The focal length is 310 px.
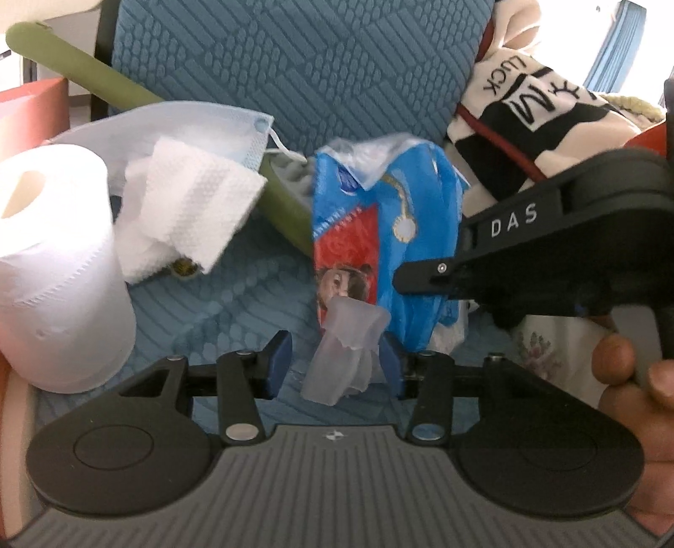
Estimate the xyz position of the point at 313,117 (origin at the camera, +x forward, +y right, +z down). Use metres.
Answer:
(0.283, -0.024, -0.144)

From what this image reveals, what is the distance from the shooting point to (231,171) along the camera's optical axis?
0.191m

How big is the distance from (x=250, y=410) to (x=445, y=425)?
45 mm

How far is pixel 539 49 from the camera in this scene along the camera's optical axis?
28.7cm

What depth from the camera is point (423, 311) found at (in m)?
0.165

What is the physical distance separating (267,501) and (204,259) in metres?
0.159

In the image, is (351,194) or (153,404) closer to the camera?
(153,404)

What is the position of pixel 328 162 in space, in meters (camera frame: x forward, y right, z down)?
(0.193, -0.006, -0.066)

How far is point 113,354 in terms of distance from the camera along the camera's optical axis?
13.7cm

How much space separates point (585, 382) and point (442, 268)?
187 mm

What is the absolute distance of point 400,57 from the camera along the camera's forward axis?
0.260 m

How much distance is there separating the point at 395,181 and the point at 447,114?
0.624ft

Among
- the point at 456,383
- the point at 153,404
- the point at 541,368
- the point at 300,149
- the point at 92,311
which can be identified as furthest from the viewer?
the point at 300,149

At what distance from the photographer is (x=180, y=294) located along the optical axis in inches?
7.70

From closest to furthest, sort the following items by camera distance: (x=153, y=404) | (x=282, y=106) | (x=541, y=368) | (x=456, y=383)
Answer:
1. (x=153, y=404)
2. (x=456, y=383)
3. (x=541, y=368)
4. (x=282, y=106)

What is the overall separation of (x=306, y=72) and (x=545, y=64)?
0.253m

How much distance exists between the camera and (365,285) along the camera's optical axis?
0.191 m

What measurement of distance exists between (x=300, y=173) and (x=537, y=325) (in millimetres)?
242

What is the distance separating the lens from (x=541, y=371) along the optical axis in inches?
9.03

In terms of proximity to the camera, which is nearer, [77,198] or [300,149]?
[77,198]

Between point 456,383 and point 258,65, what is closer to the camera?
point 456,383

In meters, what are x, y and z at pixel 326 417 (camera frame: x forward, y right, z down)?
(0.169, -0.007, 0.086)

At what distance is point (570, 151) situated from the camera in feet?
0.695
